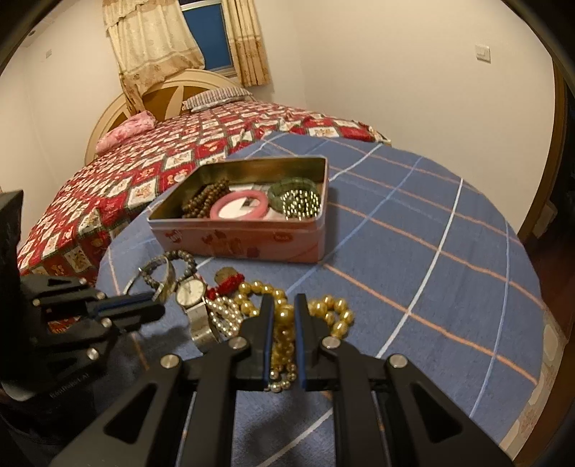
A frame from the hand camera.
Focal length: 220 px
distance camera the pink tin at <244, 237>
198 millimetres
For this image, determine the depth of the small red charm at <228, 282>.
187 millimetres
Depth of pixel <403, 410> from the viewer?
42 millimetres
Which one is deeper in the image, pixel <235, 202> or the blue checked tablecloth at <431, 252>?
pixel <235, 202>
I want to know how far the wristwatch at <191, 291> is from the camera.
178 millimetres
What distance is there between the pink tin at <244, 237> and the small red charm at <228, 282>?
43 millimetres
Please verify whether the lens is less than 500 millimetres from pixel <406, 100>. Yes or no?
no
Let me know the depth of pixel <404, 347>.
128 millimetres
